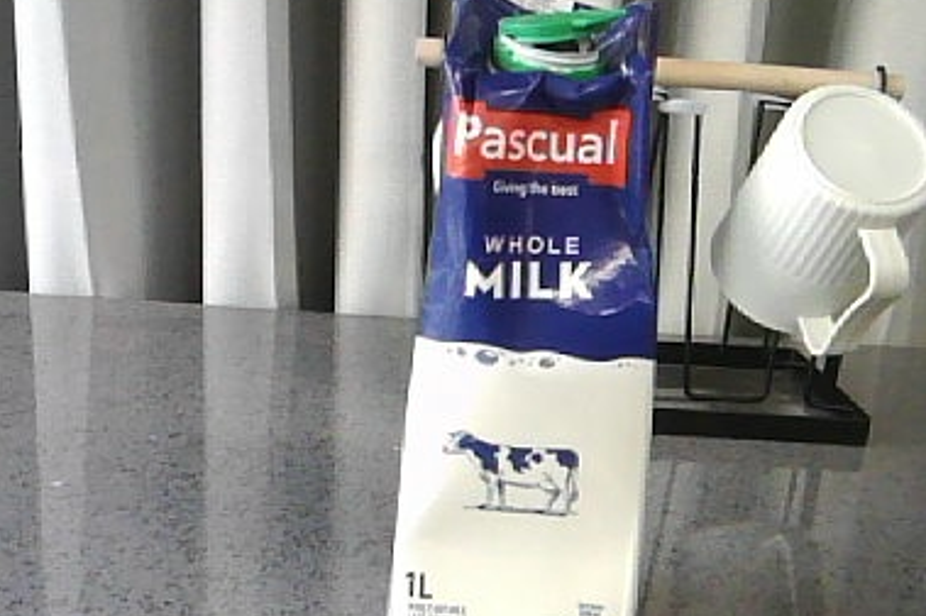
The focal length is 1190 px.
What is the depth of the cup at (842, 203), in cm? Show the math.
Actual size ~ 11.6 cm
Edge pixels: (772, 325), (900, 106)
Size in the image = sqrt((900 - 772)**2 + (325 - 106)**2) = 254 px
Distance = focal length * actual size / size in the image = 1190 * 11.6 / 254 = 54.3 cm
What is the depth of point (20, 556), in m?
0.425
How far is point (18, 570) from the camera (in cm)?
41.6
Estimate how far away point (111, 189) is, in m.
0.733
